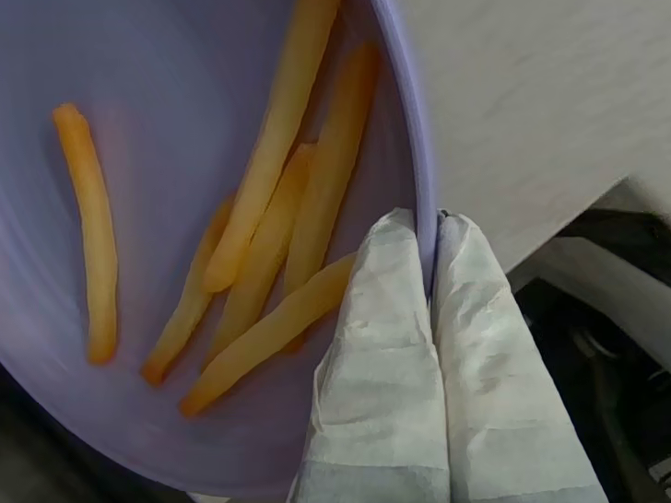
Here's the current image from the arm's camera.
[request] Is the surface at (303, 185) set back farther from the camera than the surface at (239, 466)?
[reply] No.
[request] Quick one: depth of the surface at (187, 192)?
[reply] ~198 mm.
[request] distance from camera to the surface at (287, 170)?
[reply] ~160 mm.
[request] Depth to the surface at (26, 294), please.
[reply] ~230 mm.
